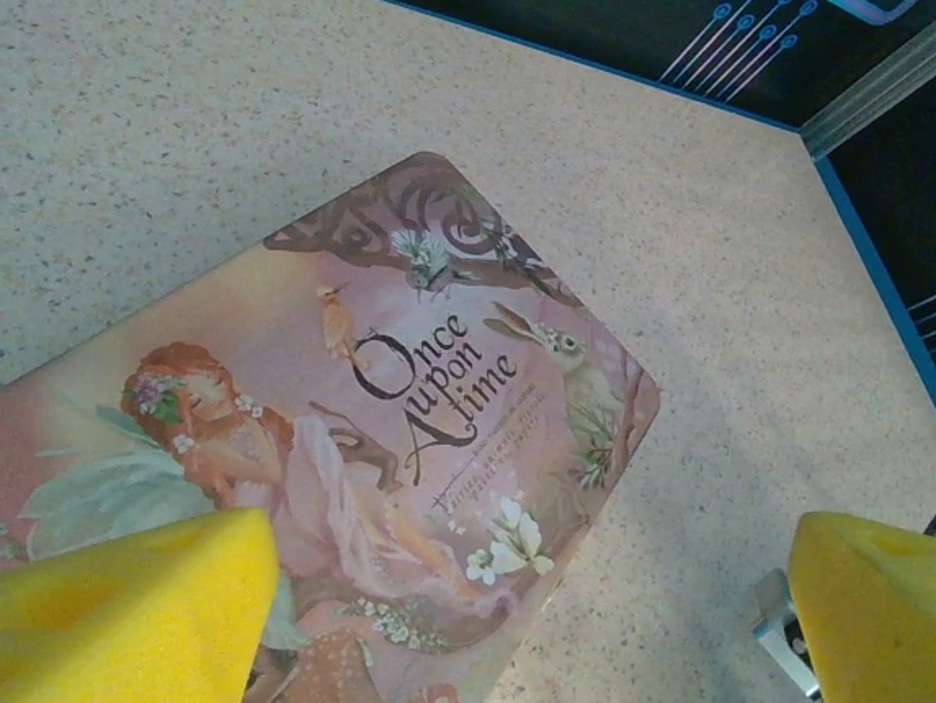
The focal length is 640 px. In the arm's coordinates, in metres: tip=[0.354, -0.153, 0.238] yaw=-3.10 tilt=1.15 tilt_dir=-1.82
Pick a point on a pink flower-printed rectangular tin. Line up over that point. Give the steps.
Pink flower-printed rectangular tin: at (386, 380)
Spot straight below the gripper: (287, 639)
Gap right in the image: about 0.019 m
Gap up in the image: about 0.093 m
Image right, in the arm's axes = (cos(yaw), sin(yaw)) = (cos(-3.10), sin(-3.10)) = (-0.999, -0.042)
Image up, in the arm's axes = (-sin(yaw), cos(yaw)) = (0.042, -0.999)
Move = gap right * image right + gap up * image up = 0.019 * (-0.999, -0.042) + 0.093 * (0.042, -0.999) = (-0.015, -0.094) m
Goal = tip + move = (0.354, -0.153) + (-0.015, -0.094) = (0.339, -0.247) m
Length of the move = sqrt((-0.015)^2 + (-0.094)^2) = 0.095 m
Already lined up (within 0.02 m)? 0.095 >= 0.02, so no
